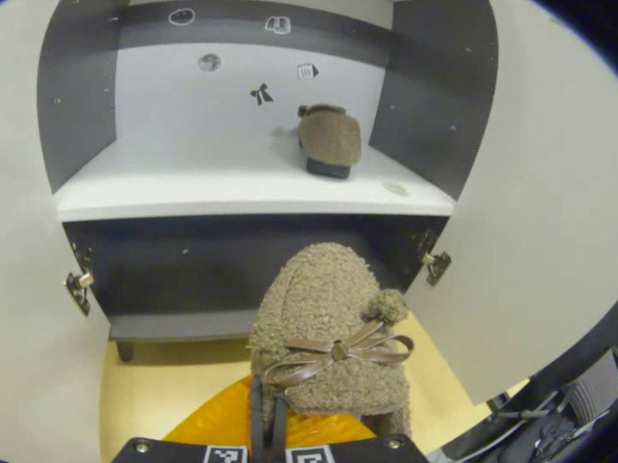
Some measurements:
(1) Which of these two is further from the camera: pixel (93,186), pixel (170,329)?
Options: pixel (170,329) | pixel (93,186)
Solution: pixel (170,329)
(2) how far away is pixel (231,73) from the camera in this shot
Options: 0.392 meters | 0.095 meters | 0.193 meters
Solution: 0.392 meters
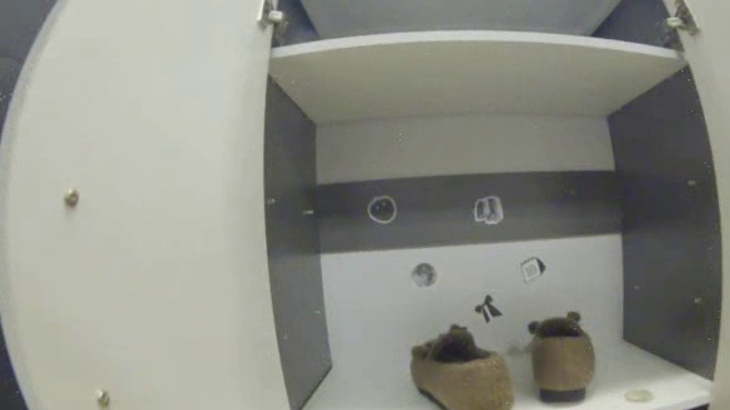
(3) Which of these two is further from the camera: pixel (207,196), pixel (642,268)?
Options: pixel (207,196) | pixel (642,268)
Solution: pixel (642,268)
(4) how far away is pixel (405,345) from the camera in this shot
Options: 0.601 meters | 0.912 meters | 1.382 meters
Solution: 0.601 meters
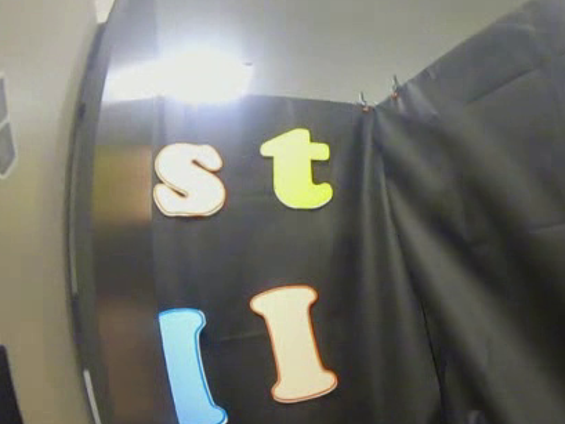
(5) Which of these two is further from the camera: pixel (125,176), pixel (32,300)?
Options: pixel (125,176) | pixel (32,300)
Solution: pixel (125,176)
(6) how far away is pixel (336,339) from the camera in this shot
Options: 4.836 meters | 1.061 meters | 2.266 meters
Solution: 1.061 meters
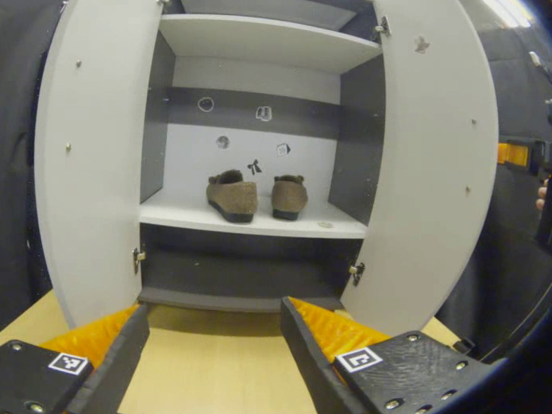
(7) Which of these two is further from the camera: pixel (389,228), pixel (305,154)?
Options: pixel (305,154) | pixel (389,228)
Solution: pixel (305,154)
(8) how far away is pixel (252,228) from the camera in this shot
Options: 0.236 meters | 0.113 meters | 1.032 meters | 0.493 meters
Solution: 0.493 meters
